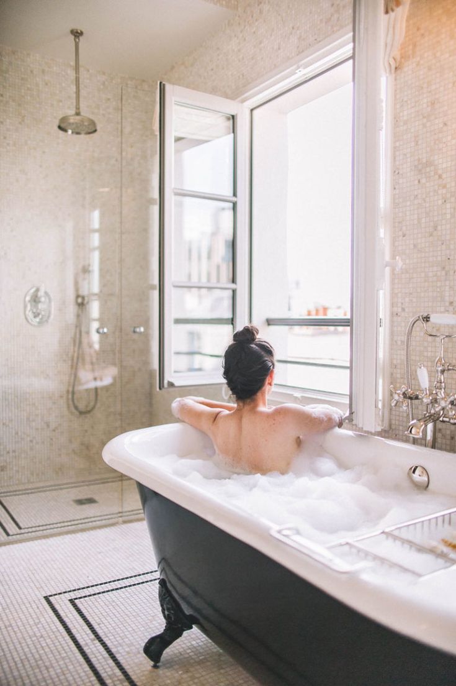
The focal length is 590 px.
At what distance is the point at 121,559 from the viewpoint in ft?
8.78

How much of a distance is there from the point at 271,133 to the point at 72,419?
2.19 meters

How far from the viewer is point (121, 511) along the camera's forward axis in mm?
3219

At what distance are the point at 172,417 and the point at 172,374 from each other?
1.09 feet

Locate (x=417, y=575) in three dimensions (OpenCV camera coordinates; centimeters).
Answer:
(39, 48, 121)

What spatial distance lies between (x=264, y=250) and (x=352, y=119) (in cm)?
134

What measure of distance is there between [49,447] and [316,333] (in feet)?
12.9

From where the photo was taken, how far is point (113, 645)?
6.44ft

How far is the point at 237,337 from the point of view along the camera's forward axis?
2195 millimetres

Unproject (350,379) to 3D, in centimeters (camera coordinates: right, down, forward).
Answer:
(47, 14, 228)

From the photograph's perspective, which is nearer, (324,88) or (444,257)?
(444,257)

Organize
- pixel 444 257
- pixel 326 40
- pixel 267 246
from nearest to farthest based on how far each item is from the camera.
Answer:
1. pixel 444 257
2. pixel 326 40
3. pixel 267 246

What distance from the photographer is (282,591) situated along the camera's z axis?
49.9 inches

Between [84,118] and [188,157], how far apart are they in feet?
3.49

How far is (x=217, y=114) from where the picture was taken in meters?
3.33

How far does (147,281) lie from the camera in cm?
327

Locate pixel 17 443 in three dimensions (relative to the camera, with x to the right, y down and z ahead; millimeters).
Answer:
(-1318, 630, 3674)

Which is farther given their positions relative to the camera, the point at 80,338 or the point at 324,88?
the point at 80,338

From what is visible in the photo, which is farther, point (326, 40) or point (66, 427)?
point (66, 427)

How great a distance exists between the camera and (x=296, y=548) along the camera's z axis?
1152 mm

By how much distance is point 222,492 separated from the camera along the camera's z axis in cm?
195

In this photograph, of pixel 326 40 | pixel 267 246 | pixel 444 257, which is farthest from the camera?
pixel 267 246

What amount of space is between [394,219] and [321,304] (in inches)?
199
